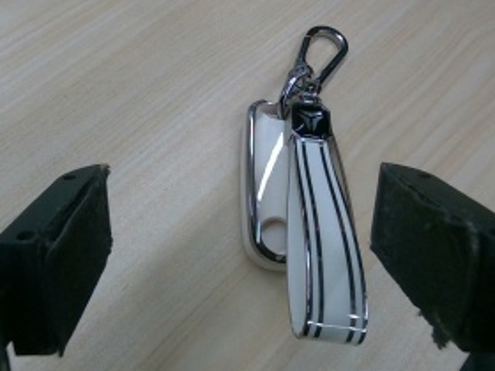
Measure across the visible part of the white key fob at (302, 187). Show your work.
Actual span ≈ 3.8 cm
Edge pixels: (242, 192), (344, 184)
Span in the image = √((344 - 242)² + (192 - 184)²) = 102 px
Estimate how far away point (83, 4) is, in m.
0.191
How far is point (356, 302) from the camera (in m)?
0.110
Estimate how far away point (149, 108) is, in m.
0.169
